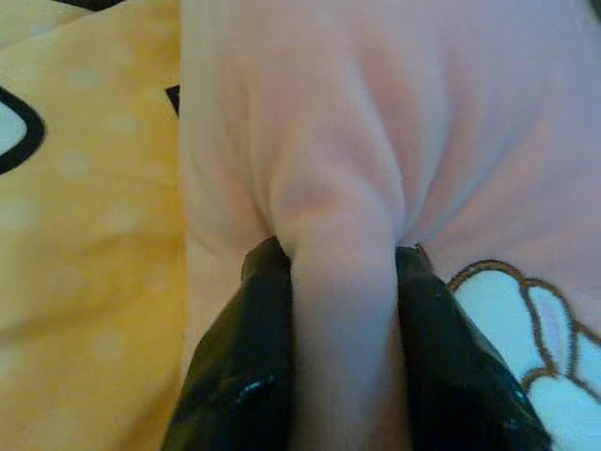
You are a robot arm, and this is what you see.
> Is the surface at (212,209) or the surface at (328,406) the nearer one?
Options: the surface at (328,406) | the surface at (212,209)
the surface at (328,406)
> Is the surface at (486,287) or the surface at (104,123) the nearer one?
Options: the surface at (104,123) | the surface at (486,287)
the surface at (486,287)
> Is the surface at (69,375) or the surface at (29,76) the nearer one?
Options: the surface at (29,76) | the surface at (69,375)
the surface at (69,375)
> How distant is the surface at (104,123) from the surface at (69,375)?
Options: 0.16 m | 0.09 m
0.09 m
